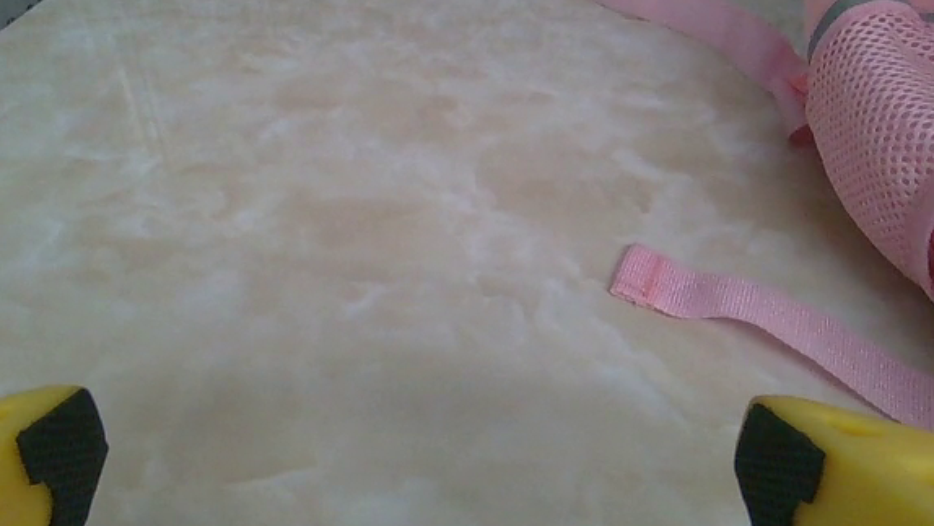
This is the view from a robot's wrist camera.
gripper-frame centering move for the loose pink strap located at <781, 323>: right: 4.7 in, down: 2.3 in
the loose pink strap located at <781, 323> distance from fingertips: 6.5 in
